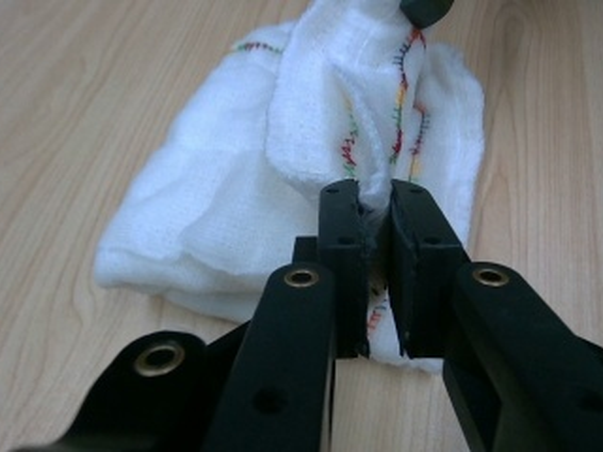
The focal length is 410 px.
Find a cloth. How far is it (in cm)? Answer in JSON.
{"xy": [336, 98], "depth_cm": 12.0}
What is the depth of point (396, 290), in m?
0.095
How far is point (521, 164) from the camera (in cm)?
17.9
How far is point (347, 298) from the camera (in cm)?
8.3
